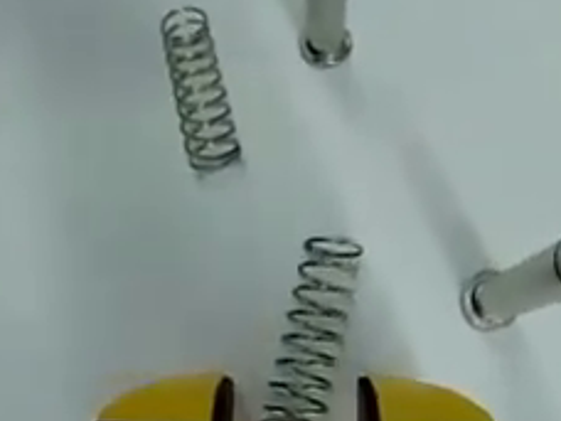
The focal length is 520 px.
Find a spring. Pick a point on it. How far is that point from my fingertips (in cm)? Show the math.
Where the fingertips would meet: at (293, 389), depth ≈ 12.5 cm
Spring: at (311, 323), depth ≈ 13.1 cm
Forward = object depth - fingertip depth = 13.1 - 12.5 = 0.6 cm
Right of the fingertips ≈ 0.5 cm
Down from the fingertips ≈ -1.7 cm
Total distance = √(forward² + right² + down²) = √(0.6² + 0.5² + (-1.7)²) = 1.9 cm
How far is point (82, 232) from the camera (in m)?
0.14
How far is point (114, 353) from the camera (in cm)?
13.0
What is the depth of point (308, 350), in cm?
12.8
